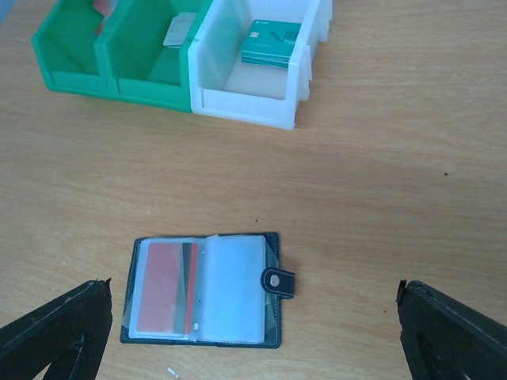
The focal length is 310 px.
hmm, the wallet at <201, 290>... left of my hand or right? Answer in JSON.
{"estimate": "left"}

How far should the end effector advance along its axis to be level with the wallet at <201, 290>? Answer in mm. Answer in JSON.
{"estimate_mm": 152}

